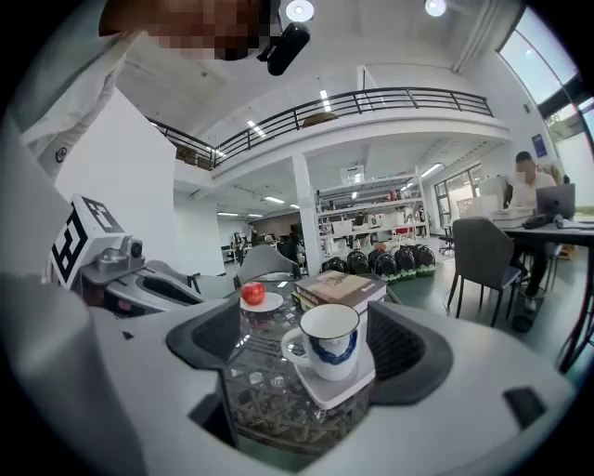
From where the picture was taken, the surface at (334, 235) is about 2.49 m away.
Seen from the camera, the surface at (281, 166) lies at a depth of 2.92 m.
In this image, the surface at (313, 137) is behind the surface at (332, 297) by roughly 2.07 m.
Straight-line distance, the surface at (307, 214) to the surface at (334, 235): 0.62 m.
